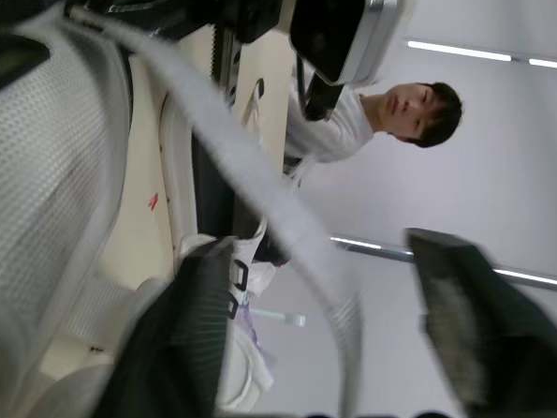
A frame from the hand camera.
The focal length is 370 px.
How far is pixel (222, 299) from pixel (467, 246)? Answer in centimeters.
5.9 centimeters or so.
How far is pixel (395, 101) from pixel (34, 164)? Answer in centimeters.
105.5 centimeters or so.
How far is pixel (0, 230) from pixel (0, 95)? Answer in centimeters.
3.0 centimeters or so.
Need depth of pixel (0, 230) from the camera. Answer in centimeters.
8.3 centimeters from the camera.
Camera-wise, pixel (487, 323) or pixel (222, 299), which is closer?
I'd say pixel (487, 323).
